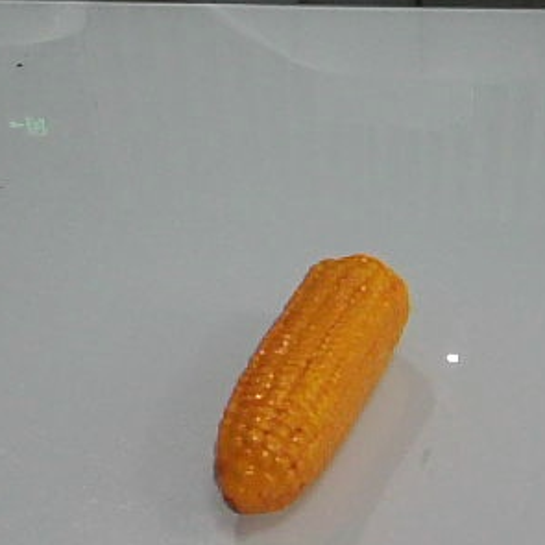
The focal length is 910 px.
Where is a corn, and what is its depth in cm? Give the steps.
Pixel: (311, 381)
Endpoints: (253, 352), (359, 417)
Span in pixels = sqrt((359 - 253)**2 + (417 - 352)**2) = 124 px
Real span ~ 4.6 cm
Distance from the camera = focal length * real span / span in pixels = 910 * 4.6 / 124 = 33.8 cm
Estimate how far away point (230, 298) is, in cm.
43.9
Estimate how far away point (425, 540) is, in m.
0.317
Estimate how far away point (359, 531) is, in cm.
32.1
